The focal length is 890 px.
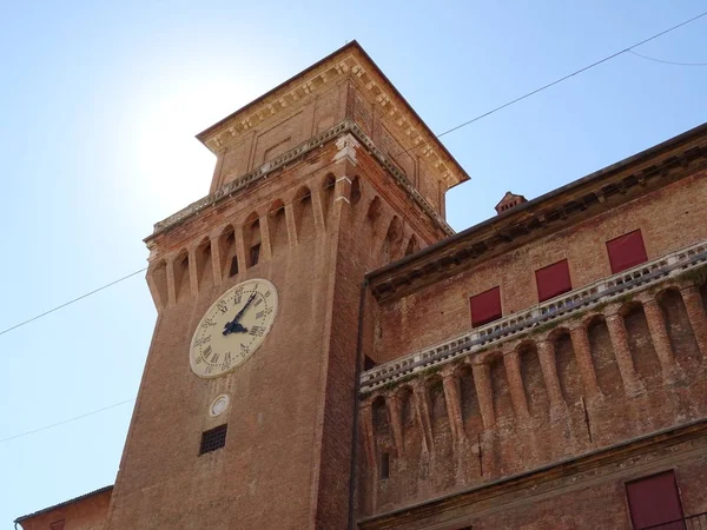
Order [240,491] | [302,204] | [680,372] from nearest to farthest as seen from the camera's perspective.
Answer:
[680,372]
[240,491]
[302,204]

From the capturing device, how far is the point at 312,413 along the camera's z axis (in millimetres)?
20688

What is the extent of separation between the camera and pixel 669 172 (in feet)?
67.7

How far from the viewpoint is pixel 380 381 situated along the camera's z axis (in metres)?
21.9

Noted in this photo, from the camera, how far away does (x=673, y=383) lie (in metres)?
17.4

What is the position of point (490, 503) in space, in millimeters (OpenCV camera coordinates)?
(2817, 4897, 18328)

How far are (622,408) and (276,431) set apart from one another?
797 cm

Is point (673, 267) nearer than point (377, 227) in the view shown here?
Yes

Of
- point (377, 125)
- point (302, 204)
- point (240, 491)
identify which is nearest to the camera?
point (240, 491)

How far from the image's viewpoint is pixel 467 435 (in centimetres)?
1986

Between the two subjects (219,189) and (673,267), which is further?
(219,189)

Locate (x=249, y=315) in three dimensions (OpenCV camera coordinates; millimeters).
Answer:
(-2857, 1372, 24469)

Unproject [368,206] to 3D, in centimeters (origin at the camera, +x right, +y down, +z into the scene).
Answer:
(43, -170, 2598)

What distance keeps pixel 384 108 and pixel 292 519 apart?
16889mm

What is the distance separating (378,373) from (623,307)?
6.30m

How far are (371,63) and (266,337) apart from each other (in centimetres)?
1204

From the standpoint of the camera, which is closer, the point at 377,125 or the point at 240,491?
the point at 240,491

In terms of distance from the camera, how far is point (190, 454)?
73.6 feet

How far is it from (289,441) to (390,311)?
538cm

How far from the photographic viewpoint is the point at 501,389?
65.8 ft

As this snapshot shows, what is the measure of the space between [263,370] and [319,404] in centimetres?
260

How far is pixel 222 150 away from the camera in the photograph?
32.9m

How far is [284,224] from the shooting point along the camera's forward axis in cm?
2602
